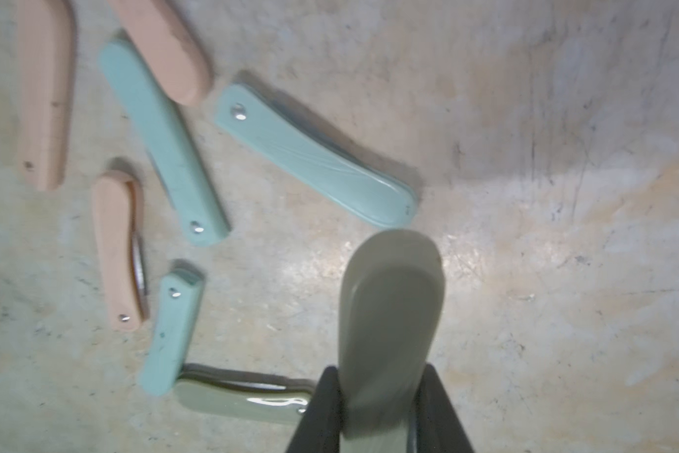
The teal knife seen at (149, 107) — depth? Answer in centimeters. 15.6 centimeters
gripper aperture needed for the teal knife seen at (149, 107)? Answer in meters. 0.021 meters
